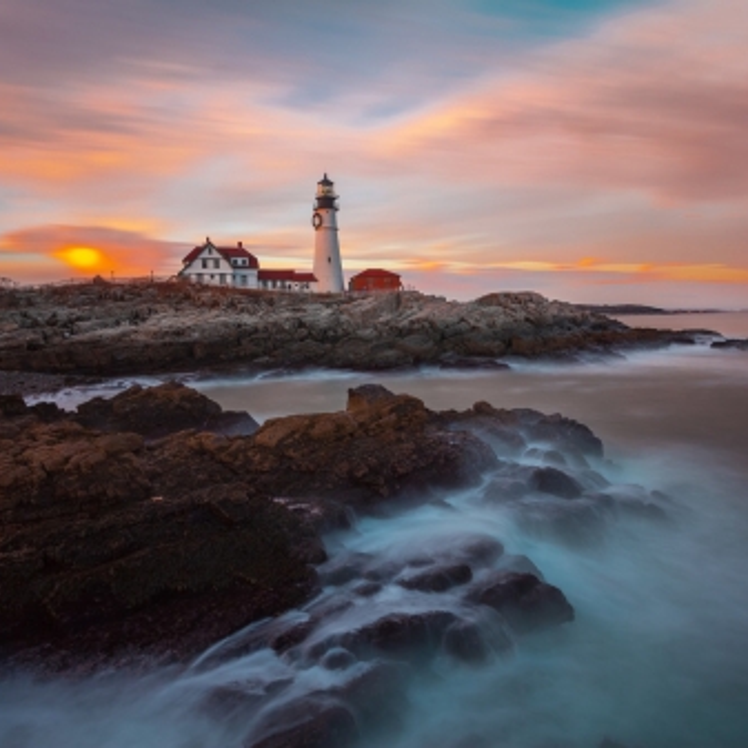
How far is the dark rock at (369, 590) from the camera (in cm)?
501.2
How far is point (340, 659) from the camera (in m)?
4.148
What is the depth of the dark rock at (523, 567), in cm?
542.4
